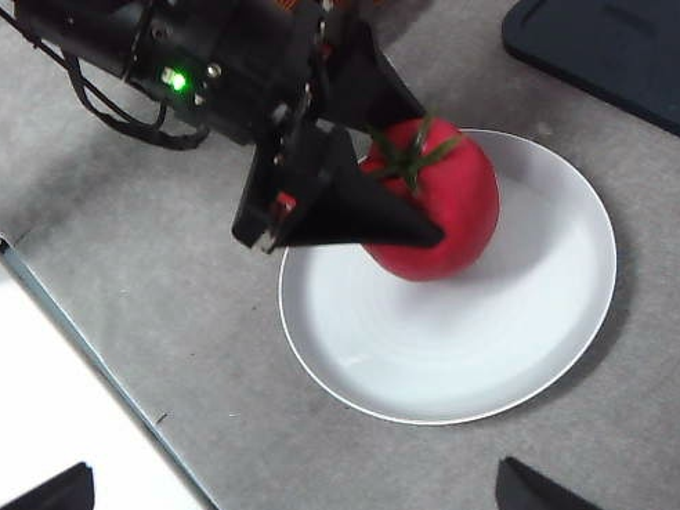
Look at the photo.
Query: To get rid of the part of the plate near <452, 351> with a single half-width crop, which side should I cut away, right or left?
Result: Right.
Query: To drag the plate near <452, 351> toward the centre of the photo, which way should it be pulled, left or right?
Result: Left.
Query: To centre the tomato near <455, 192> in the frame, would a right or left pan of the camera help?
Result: Right.
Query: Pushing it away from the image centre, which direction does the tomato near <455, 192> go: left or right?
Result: Right.
